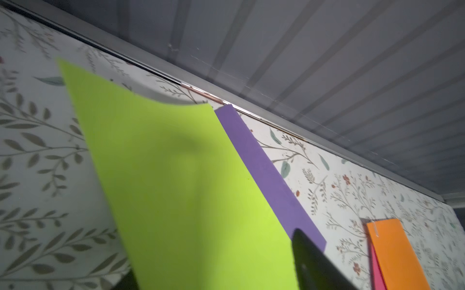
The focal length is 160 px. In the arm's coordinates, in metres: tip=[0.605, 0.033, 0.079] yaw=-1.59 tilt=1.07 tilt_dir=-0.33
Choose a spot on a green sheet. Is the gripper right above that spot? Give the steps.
Green sheet: pixel (176, 175)
Where the gripper would land: (200, 239)
Error right in the picture ~ -0.028 m
Error up in the picture ~ 0.047 m
Picture right, in the arm's axes = (cos(yaw), sin(yaw)) = (cos(-1.59), sin(-1.59)) = (-0.019, -1.000)
Picture up, in the arm's axes = (-sin(yaw), cos(yaw)) = (1.000, -0.019)
Move = error right * picture right + error up * picture up = -0.028 * (-0.019, -1.000) + 0.047 * (1.000, -0.019) = (0.048, 0.027) m
Goal = tip + move = (0.605, 0.033) + (0.048, 0.027) = (0.653, 0.060) m
Distance to move = sqrt(0.048**2 + 0.027**2) = 0.055 m
Lined up (within 0.02 m)? 0.055 >= 0.02, so no
